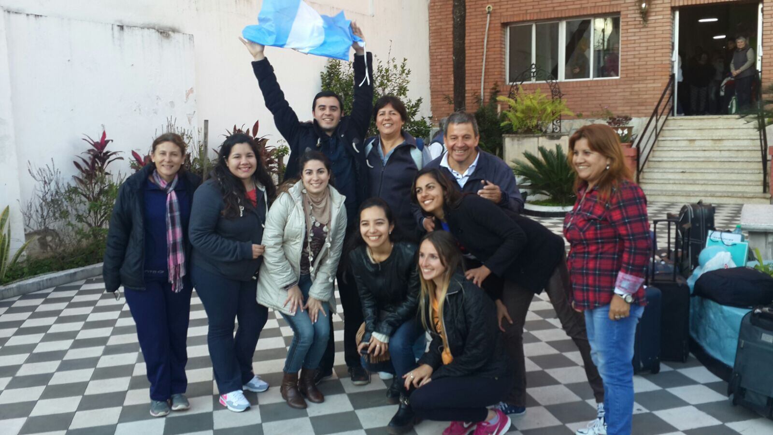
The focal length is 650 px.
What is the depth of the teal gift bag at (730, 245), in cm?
513.3
